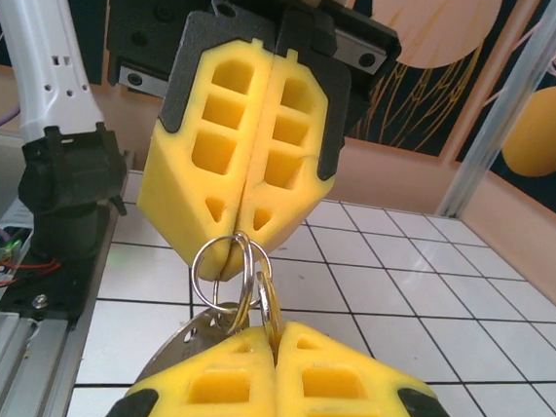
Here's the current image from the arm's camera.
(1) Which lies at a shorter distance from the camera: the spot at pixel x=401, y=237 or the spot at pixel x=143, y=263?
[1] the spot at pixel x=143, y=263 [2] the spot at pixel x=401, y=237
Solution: 1
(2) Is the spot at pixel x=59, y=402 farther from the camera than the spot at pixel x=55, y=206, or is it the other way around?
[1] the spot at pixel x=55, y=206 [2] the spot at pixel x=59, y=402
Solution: 1
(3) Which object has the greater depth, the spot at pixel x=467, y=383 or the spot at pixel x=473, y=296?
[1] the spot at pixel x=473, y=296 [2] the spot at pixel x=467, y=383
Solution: 1
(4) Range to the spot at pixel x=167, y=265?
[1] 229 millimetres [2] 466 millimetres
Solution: 2
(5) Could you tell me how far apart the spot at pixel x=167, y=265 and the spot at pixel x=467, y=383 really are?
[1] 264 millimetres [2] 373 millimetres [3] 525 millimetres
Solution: 2
